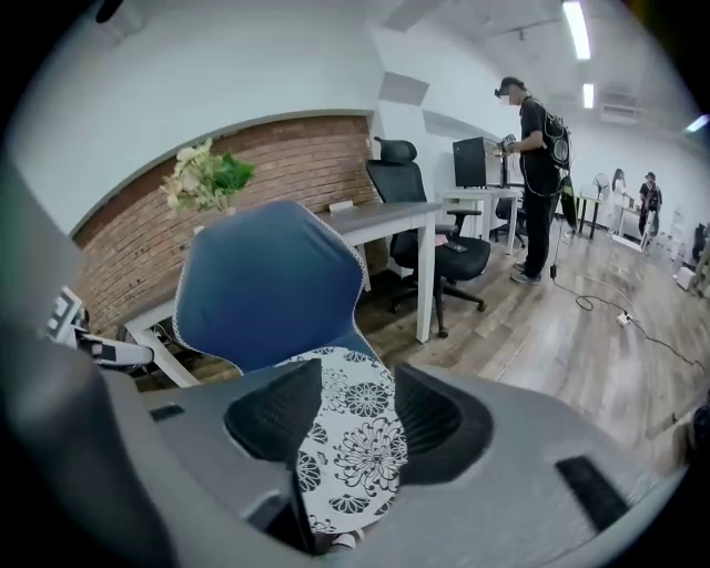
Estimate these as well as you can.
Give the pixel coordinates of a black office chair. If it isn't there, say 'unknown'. 397,182
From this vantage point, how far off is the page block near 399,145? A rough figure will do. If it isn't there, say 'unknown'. unknown
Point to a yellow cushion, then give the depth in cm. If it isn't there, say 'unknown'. unknown
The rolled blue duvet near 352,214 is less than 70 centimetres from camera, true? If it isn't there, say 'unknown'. unknown
